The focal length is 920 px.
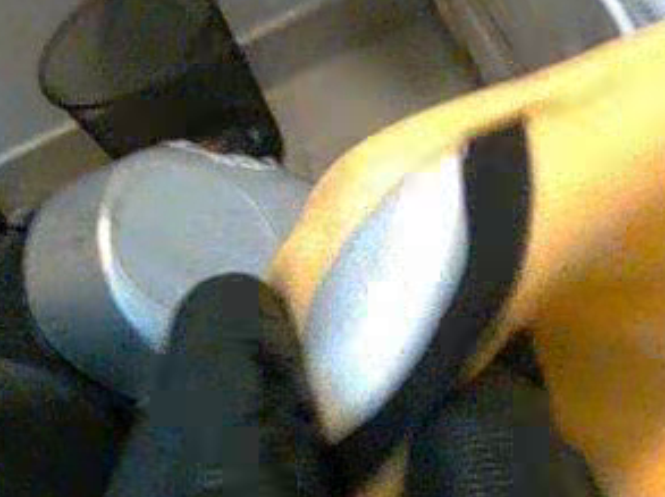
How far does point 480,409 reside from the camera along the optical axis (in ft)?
0.218

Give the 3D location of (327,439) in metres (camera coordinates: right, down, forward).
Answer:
(0.000, 0.014, 0.067)

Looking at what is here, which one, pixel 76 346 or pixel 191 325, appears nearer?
pixel 191 325

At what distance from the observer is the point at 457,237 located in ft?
0.225

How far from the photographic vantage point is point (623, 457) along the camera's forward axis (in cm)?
9.1

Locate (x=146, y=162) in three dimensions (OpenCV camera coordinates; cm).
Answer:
(-5.6, -2.6, 27.3)

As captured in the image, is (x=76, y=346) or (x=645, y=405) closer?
(x=645, y=405)

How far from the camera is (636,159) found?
0.240ft

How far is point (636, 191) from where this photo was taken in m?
0.074

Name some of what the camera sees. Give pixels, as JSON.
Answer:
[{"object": "black wastebasket", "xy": [150, 51]}]

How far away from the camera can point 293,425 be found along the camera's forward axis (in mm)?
64

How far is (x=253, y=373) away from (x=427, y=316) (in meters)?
0.013

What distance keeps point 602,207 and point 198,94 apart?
0.914m

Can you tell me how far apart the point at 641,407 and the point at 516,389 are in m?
0.030

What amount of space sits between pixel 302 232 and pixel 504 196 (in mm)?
19

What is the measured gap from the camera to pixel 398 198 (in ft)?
0.233

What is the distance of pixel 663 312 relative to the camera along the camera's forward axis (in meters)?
0.091
